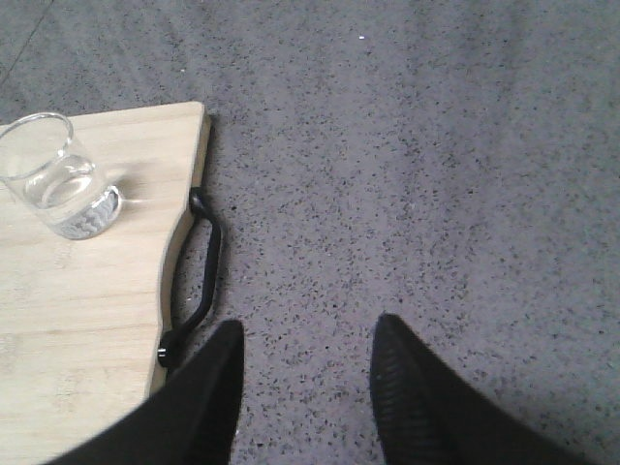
The lateral shift required before the jaws line up with the black strap handle at (170,349) is 6.9 centimetres to the left.
The black strap handle at (170,349) sits 23.4 centimetres from the camera.
